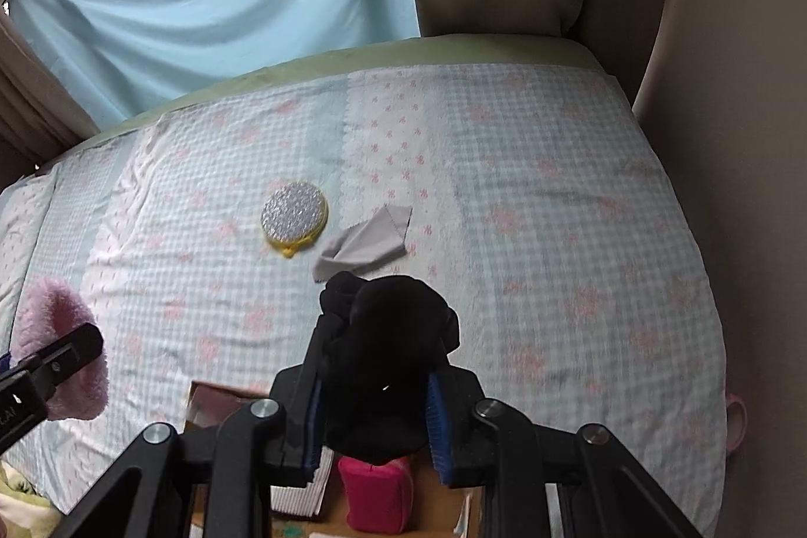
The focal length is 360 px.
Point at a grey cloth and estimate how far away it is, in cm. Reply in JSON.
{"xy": [373, 241], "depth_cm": 48.5}
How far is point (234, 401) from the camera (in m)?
0.355
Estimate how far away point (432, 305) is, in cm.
10.8
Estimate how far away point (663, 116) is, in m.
0.569
